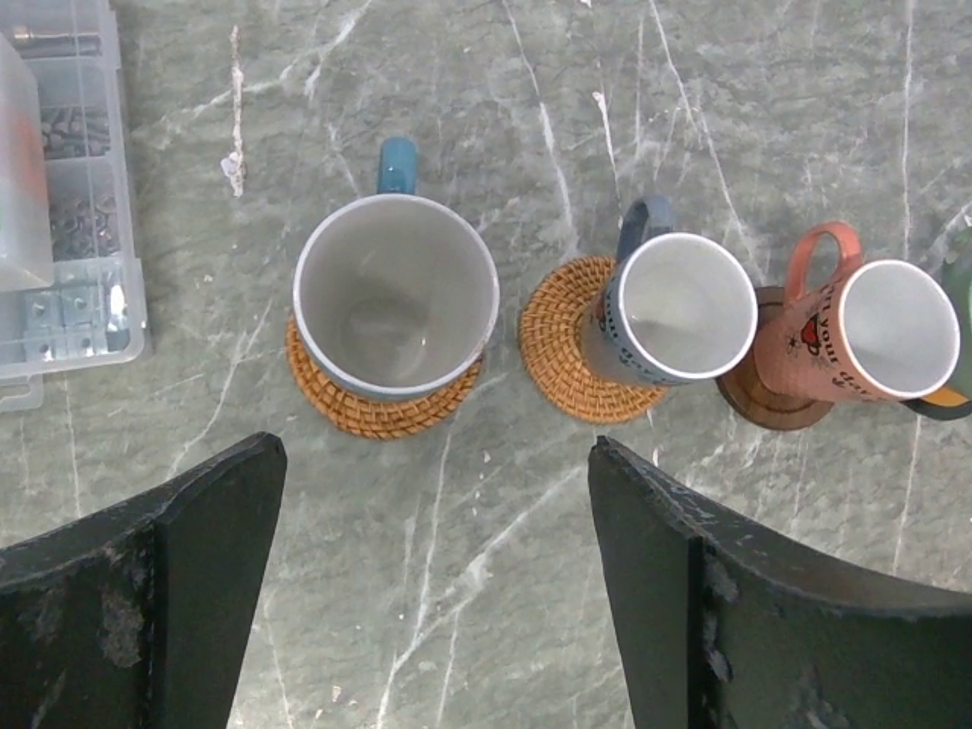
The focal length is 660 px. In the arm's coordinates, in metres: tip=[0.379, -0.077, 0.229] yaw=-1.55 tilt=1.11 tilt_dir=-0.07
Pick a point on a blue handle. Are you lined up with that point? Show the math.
Blue handle: at (397, 178)
Where the gripper would land if lowered vertically: (376, 482)
Error right in the image ≈ -0.002 m
Error up in the image ≈ 0.126 m
Image right, in the arm's axes = (cos(yaw), sin(yaw)) = (cos(-1.55), sin(-1.55)) = (0.021, -1.000)
Image up, in the arm's axes = (-sin(yaw), cos(yaw)) = (1.000, 0.021)
Move = error right × image right + error up × image up = -0.002 × (0.021, -1.000) + 0.126 × (1.000, 0.021) = (0.126, 0.005) m
Goal = tip + move = (0.379, -0.077) + (0.126, 0.005) = (0.505, -0.072) m
Length of the move = √(0.126² + 0.005²) = 0.126 m
Lined up (within 0.02 m)? 0.126 ≥ 0.02, so no
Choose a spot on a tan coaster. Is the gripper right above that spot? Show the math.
Tan coaster: at (597, 401)
Where the gripper would land if lowered vertically: (376, 482)
Error right in the image ≈ 0.124 m
Error up in the image ≈ 0.047 m
Image right, in the arm's axes = (cos(yaw), sin(yaw)) = (cos(-1.55), sin(-1.55)) = (0.021, -1.000)
Image up, in the arm's axes = (-sin(yaw), cos(yaw)) = (1.000, 0.021)
Move = error right × image right + error up × image up = 0.124 × (0.021, -1.000) + 0.047 × (1.000, 0.021) = (0.050, -0.123) m
Goal = tip + move = (0.379, -0.077) + (0.050, -0.123) = (0.429, -0.200) m
Length of the move = √(0.050² + (-0.123)²) = 0.133 m
Lined up (within 0.02 m)? 0.133 ≥ 0.02, so no
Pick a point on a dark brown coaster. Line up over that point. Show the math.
Dark brown coaster: at (776, 410)
Where the gripper would land if lowered vertically: (376, 482)
Error right in the image ≈ 0.238 m
Error up in the image ≈ 0.045 m
Image right, in the arm's axes = (cos(yaw), sin(yaw)) = (cos(-1.55), sin(-1.55)) = (0.021, -1.000)
Image up, in the arm's axes = (-sin(yaw), cos(yaw)) = (1.000, 0.021)
Move = error right × image right + error up × image up = 0.238 × (0.021, -1.000) + 0.045 × (1.000, 0.021) = (0.050, -0.237) m
Goal = tip + move = (0.379, -0.077) + (0.050, -0.237) = (0.429, -0.314) m
Length of the move = √(0.050² + (-0.237)²) = 0.242 m
Lined up before moving (within 0.02 m)? 0.242 ≥ 0.02, so no
